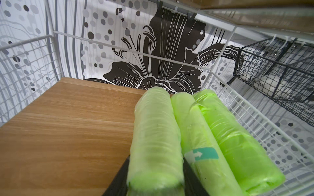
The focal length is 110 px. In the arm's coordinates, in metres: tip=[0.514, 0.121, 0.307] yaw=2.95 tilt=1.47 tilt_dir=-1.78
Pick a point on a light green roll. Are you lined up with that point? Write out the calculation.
Light green roll: at (155, 135)
Going straight down, the gripper lands at: (156, 160)
Error right in the image ≈ -0.007 m
Error up in the image ≈ 0.002 m
Image right, in the arm's axes = (cos(yaw), sin(yaw)) = (cos(2.95), sin(2.95)) = (-0.982, 0.190)
Image up, in the arm's axes = (-sin(yaw), cos(yaw)) = (-0.190, -0.982)
Move = error right · image right + error up · image up = -0.007 · (-0.982, 0.190) + 0.002 · (-0.190, -0.982) = (0.006, -0.003) m
Target = tip + move = (0.514, 0.121) + (0.006, -0.003) = (0.520, 0.118) m
Distance to move = √(0.006² + (-0.003)²) = 0.007 m
Lined up (within 0.02 m)? 0.007 < 0.02, so yes
